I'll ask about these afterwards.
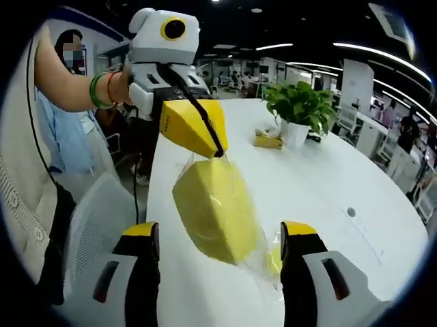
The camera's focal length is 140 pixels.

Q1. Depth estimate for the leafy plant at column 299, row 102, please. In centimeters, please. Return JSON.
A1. {"estimate_cm": 49.7}

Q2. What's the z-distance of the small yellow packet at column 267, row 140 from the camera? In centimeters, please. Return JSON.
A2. {"estimate_cm": 61.8}

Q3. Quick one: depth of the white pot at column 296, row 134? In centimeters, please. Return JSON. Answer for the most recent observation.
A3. {"estimate_cm": 59.3}

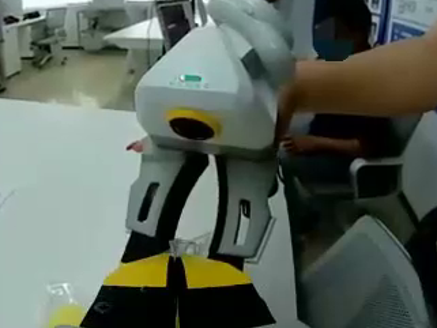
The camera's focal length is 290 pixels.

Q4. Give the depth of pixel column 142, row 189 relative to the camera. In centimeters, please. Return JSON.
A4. {"estimate_cm": 18.1}

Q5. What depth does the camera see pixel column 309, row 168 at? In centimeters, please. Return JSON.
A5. {"estimate_cm": 122.5}

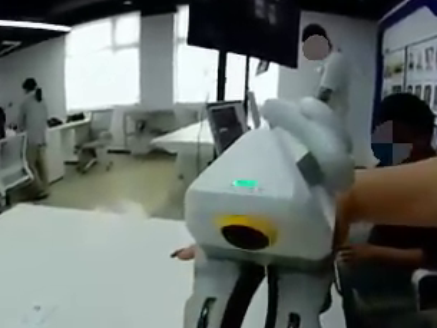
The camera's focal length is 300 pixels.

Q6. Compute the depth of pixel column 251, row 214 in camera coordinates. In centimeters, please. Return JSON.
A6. {"estimate_cm": 12.7}

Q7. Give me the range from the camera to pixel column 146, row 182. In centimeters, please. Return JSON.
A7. {"estimate_cm": 382.4}

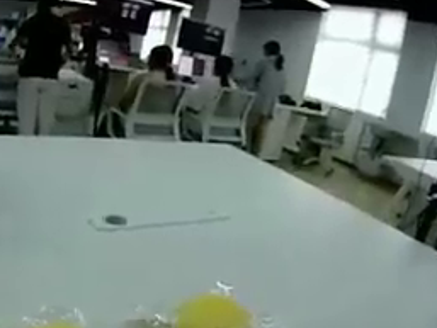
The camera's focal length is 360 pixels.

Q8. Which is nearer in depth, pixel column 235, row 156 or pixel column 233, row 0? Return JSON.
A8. {"estimate": "pixel column 235, row 156"}

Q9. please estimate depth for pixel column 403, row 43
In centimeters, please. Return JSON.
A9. {"estimate_cm": 468.3}

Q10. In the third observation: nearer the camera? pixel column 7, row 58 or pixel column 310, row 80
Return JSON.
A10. {"estimate": "pixel column 310, row 80"}

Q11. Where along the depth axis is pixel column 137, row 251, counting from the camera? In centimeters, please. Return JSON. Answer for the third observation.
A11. {"estimate_cm": 73.5}

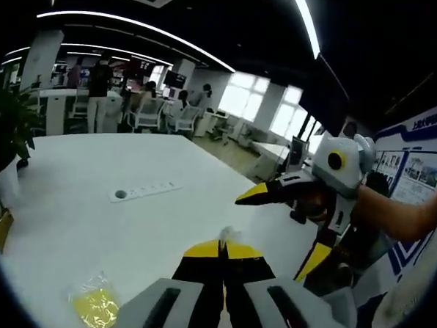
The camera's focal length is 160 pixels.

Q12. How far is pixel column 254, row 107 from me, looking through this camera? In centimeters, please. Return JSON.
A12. {"estimate_cm": 501.4}

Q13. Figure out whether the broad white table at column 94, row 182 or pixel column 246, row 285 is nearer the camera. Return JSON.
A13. {"estimate": "pixel column 246, row 285"}

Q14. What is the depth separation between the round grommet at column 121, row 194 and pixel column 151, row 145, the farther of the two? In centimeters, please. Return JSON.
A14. {"estimate_cm": 45.2}

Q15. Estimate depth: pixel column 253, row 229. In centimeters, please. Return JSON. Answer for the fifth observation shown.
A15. {"estimate_cm": 51.8}

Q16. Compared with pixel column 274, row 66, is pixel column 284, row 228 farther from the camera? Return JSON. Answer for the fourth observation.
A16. {"estimate": false}

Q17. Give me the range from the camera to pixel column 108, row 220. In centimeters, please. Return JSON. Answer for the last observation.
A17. {"estimate_cm": 32.1}

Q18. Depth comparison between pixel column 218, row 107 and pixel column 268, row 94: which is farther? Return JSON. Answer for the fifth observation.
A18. {"estimate": "pixel column 218, row 107"}

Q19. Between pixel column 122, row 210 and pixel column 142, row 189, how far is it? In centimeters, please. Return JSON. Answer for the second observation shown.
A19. {"estimate_cm": 37.9}

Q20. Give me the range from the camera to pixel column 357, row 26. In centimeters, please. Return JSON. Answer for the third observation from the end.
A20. {"estimate_cm": 397.9}

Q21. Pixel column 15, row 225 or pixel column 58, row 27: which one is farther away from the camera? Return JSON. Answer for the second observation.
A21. {"estimate": "pixel column 58, row 27"}

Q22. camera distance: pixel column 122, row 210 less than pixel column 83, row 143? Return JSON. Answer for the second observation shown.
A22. {"estimate": true}

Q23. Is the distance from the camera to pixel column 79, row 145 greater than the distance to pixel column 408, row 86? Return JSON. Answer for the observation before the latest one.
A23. {"estimate": false}

